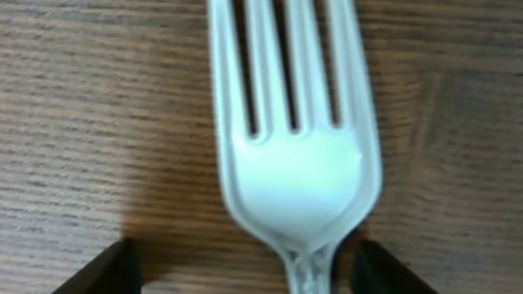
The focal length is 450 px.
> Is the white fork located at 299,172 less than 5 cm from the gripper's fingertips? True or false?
true
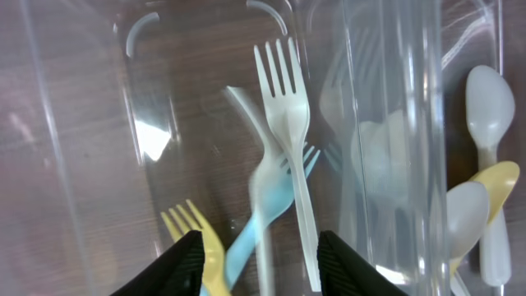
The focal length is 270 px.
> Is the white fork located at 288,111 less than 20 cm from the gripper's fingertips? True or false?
true
